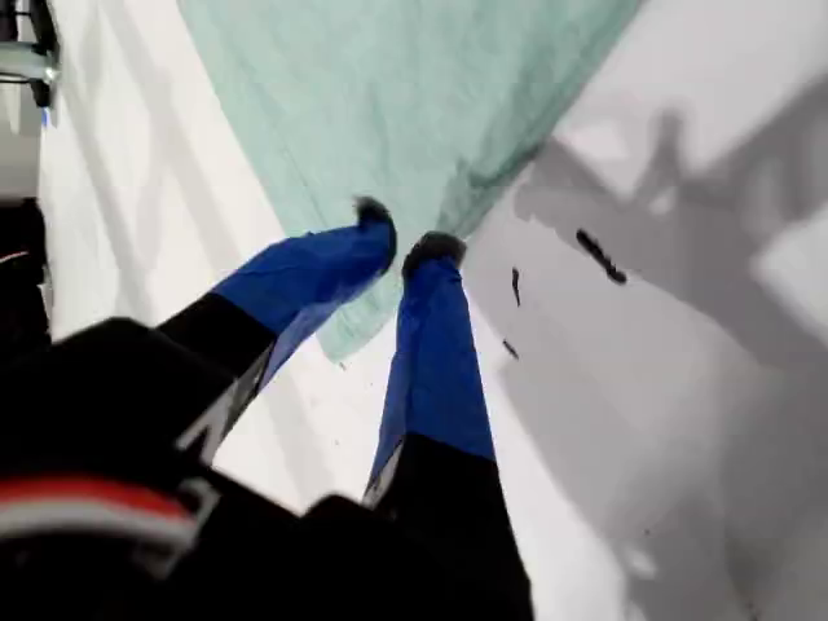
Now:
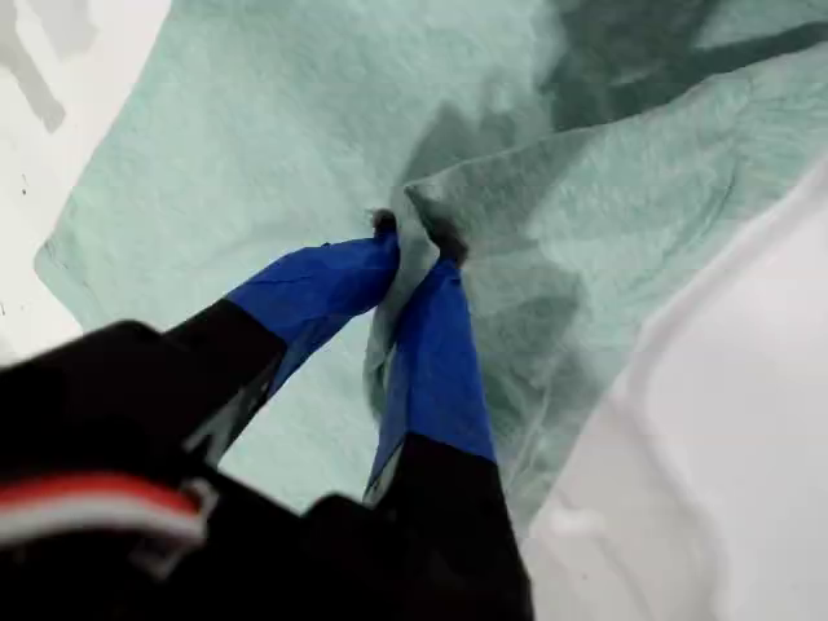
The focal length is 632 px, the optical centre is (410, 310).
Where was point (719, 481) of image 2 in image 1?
out of view
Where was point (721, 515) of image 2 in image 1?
out of view
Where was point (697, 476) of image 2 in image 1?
out of view
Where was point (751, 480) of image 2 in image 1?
out of view
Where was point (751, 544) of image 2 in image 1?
out of view
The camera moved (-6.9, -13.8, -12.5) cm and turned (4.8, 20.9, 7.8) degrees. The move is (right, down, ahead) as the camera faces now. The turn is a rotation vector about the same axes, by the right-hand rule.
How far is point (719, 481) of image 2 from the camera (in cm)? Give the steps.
Match in image 1: out of view, so can't triangulate
Depth ≈ 20.9 cm
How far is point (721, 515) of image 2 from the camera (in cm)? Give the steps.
Match in image 1: out of view, so can't triangulate
Depth ≈ 21.3 cm
